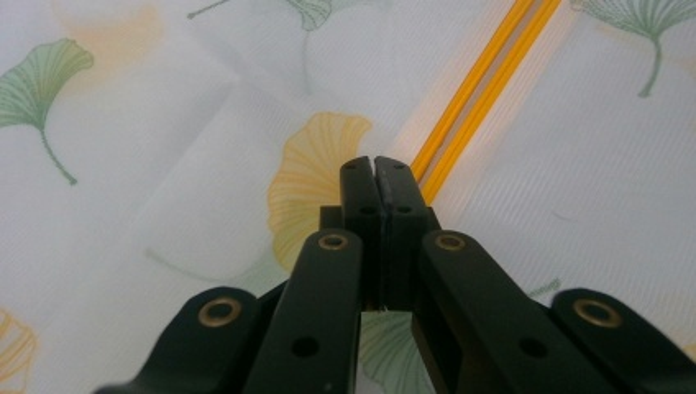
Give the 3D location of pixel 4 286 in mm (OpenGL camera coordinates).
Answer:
(-110, -28, -113)

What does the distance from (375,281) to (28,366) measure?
109 mm

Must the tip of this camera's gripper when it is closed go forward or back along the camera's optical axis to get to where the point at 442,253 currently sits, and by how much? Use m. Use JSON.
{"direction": "back", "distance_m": 0.038}

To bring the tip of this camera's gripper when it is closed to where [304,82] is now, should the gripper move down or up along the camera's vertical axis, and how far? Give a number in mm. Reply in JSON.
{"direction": "up", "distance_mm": 36}

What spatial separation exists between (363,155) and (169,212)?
0.07m

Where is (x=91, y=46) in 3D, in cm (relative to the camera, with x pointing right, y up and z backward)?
(-10.1, 5.9, -13.9)

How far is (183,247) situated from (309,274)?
68mm

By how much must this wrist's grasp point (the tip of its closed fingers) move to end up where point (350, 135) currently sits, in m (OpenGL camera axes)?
(-0.004, 0.016, -0.013)

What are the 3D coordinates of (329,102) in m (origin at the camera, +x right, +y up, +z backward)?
(-0.007, 0.033, -0.125)

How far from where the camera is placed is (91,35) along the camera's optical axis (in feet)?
0.46

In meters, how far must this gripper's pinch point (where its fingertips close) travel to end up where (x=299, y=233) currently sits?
0.03

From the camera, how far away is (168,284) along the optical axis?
110 millimetres

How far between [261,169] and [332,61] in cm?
4.8

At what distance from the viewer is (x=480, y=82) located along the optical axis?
4.89 inches

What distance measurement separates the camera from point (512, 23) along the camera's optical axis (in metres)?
0.13

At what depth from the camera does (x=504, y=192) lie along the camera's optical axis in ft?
0.37

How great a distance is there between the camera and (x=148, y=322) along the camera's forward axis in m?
0.11

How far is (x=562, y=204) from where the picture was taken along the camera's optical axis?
11.1 centimetres

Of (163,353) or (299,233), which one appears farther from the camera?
(299,233)

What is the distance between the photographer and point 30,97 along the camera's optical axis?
0.13m

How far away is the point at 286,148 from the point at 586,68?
0.11 meters

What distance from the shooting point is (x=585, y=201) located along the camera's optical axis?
0.363 feet

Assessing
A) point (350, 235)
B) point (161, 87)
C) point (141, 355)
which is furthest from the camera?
point (161, 87)

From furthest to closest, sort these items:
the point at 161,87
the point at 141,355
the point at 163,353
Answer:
the point at 161,87 > the point at 141,355 > the point at 163,353

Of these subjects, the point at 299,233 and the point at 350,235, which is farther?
the point at 299,233

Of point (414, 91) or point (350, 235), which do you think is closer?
point (350, 235)

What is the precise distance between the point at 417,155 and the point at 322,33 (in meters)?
0.06
